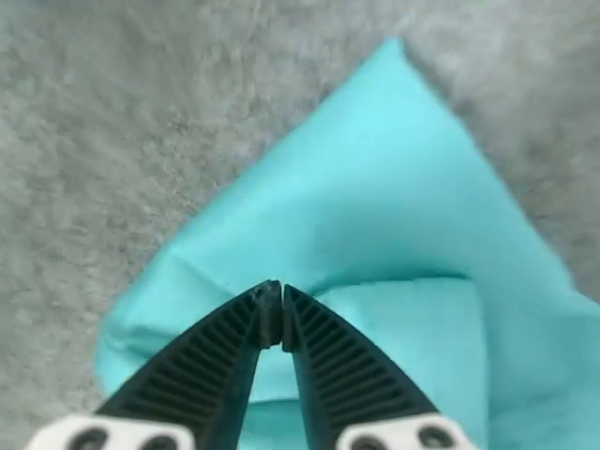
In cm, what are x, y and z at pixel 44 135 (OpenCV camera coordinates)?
(-9.0, -3.1, 14.5)

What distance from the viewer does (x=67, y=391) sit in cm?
18.3

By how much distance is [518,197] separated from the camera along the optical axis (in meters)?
0.154

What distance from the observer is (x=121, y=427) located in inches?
2.83

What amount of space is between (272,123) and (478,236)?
0.078 meters

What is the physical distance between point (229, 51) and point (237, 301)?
0.080 metres

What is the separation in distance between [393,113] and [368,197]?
26 mm

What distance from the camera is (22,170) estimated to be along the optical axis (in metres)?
0.149

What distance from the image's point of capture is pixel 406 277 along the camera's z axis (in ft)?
0.455

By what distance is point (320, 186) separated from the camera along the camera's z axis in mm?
131

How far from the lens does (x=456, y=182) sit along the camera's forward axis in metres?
0.132

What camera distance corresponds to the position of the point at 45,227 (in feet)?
0.512

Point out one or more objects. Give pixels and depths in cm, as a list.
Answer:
- teal shirt (375, 234): 13.5 cm

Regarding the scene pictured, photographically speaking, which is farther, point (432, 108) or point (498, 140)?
point (498, 140)

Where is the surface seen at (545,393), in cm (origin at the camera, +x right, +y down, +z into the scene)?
(8.5, 6.1, 15.3)

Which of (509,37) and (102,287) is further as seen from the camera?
(102,287)

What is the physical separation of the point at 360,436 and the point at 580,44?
5.51 inches
